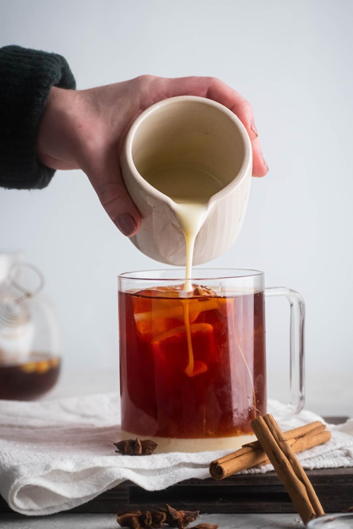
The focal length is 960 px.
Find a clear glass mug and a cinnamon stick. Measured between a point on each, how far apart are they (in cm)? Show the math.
Clear glass mug: at (199, 356), depth ≈ 53.9 cm
Cinnamon stick: at (260, 456), depth ≈ 51.9 cm
Difference across the image ≈ 6.1 cm
Depth difference = 53.9 - 51.9 = 2.0 cm
Straight-line distance = √(difference across the image² + depth difference²) = √(6.1² + 2.0²) = 6.4 cm
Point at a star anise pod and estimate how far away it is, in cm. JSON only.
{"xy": [135, 447], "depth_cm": 53.5}
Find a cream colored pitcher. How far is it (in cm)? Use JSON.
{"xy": [188, 172], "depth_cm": 60.1}
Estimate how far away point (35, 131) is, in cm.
62.2
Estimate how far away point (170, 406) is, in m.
0.542
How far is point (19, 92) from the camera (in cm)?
61.3
